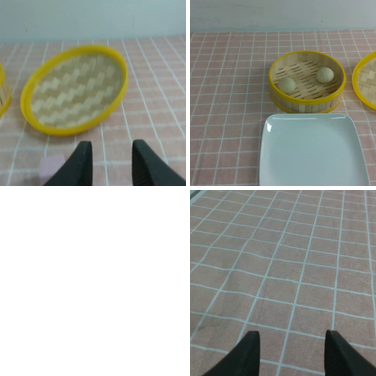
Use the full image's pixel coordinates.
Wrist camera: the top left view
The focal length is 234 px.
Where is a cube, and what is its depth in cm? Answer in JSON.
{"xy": [51, 165], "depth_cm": 32.8}
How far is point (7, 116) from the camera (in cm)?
47.6
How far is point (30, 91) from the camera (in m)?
0.514
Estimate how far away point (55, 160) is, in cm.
33.6
